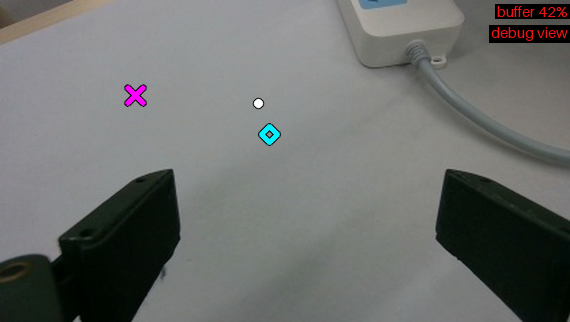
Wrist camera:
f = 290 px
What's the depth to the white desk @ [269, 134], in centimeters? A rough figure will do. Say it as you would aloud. Twenty centimetres.
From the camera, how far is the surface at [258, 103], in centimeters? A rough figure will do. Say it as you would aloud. Twenty-two centimetres.
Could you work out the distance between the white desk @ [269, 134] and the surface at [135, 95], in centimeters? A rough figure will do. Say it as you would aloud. Twelve centimetres.
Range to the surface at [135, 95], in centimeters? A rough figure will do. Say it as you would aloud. Twenty-four centimetres.
